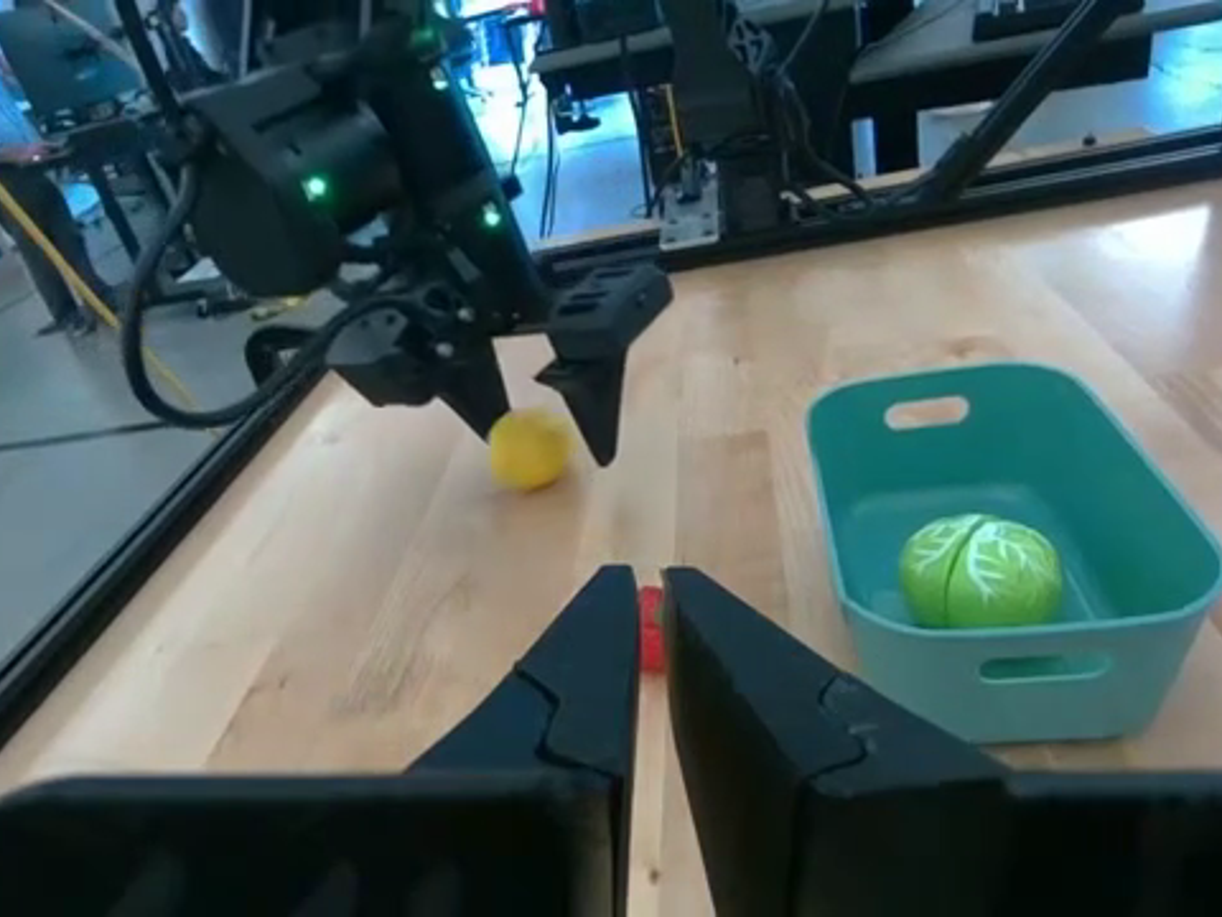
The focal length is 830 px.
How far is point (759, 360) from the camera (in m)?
0.512
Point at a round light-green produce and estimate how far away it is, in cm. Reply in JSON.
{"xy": [983, 582], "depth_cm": 26.1}
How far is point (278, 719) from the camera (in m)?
0.338
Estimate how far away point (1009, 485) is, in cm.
34.7
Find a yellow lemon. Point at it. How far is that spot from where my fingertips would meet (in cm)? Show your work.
Where the fingertips would meet: at (655, 611), depth ≈ 11.0 cm
Yellow lemon: at (530, 441), depth ≈ 43.6 cm
Forward = object depth - fingertip depth = 43.6 - 11.0 = 32.6 cm
Right of the fingertips ≈ -3.6 cm
Down from the fingertips ≈ -3.2 cm
Distance = √(forward² + right² + down²) = √(32.6² + (-3.6)² + (-3.2)²) = 33.0 cm
